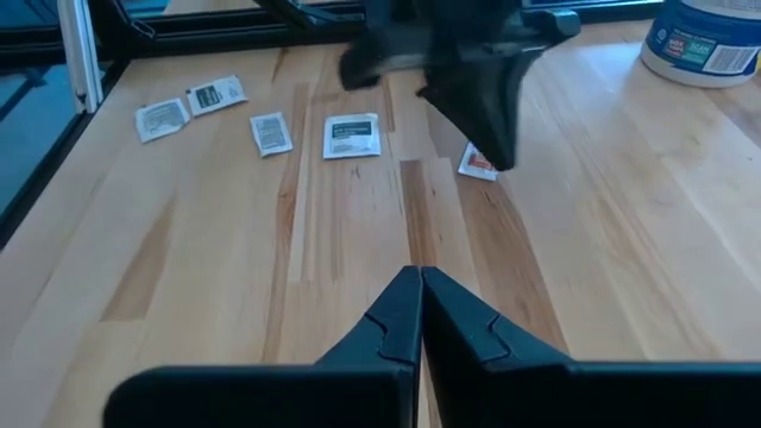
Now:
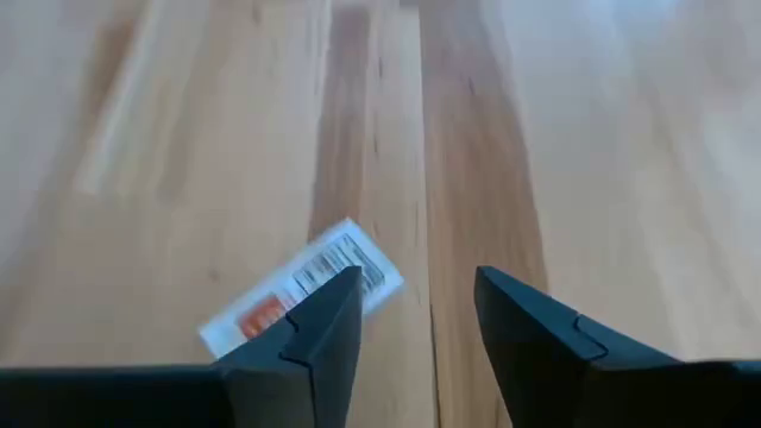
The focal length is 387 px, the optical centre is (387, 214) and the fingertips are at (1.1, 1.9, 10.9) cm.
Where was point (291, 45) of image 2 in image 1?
[381, 187]
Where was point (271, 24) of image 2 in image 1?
[367, 176]
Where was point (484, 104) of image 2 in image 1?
[498, 206]
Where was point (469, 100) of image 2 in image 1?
[488, 204]
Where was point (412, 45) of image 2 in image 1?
[449, 177]
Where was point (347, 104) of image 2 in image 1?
[418, 214]
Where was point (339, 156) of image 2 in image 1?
[421, 244]
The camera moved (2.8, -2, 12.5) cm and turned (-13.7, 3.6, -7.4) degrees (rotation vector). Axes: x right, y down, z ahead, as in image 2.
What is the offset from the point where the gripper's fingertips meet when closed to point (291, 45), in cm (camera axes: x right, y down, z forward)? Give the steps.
Match in image 1: (381, 187)
Lens distortion: small
Corrected for the turn = (381, 187) rotated by (13.7, -3.6, 7.4) degrees = (366, 88)
Shift in x = 366 − 291 = 75 px
Pixels from centre = 366 − 387 = -21 px
Depth = (focal length × move right − pixels from centre × move ahead) / shift = (387 × 2.8 − (-21) × 12.5) / 75 = (1083.6 − (-262.5)) / 75 = 1346.1 / 75 = 17.9 cm
Right of the camera = (x − centre x) × depth / focal length = (291 − 387) × 17.9 / 387 = -4.4 cm
Down from the camera = (y − centre y) × depth / focal length = (45 − 214) × 17.9 / 387 = -7.8 cm
From the fingertips = (right, down, depth) − fingertips = (-4.4, -7.8, 17.9) − (1.1, 1.9, 10.9) = (-5.5, -9.7, 7.0) cm
Is that point where the fingertips would close? no
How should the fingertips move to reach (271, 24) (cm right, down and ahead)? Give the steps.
Match in image 1: (367, 176)
Lens distortion: small
Corrected for the turn = (367, 176) rotated by (13.7, -3.6, 7.4) degrees = (352, 74)
Shift in x = 352 − 271 = 81 px
Pixels from centre = 352 − 387 = -35 px
Depth = (focal length × move right − pixels from centre × move ahead) / shift = (387 × 2.8 − (-35) × 12.5) / 81 = (1083.6 − (-437.5)) / 81 = 1521.1 / 81 = 18.8 cm
Right of the camera = (x − centre x) × depth / focal length = (271 − 387) × 18.8 / 387 = -5.6 cm
Down from the camera = (y − centre y) × depth / focal length = (24 − 214) × 18.8 / 387 = -9.2 cm
From the fingertips = (right, down, depth) − fingertips = (-5.6, -9.2, 18.8) − (1.1, 1.9, 10.9) = (-6.7, -11.1, 7.9) cm
Is that point where the fingertips would close? no
